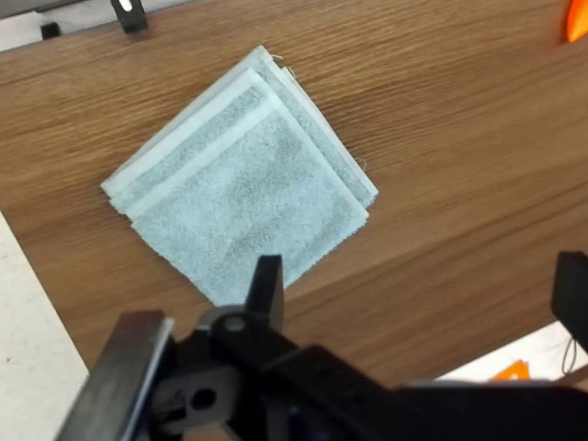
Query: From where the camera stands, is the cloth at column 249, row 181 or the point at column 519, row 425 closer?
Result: The point at column 519, row 425 is nearer.
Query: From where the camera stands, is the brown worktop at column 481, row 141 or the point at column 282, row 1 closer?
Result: The point at column 282, row 1 is nearer.
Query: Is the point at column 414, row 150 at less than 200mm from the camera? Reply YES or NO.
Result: NO
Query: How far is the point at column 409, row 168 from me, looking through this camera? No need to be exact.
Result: That's 47cm.
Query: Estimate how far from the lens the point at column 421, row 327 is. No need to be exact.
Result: Somewhere near 54cm.
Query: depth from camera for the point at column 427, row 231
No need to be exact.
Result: 50cm, roughly.
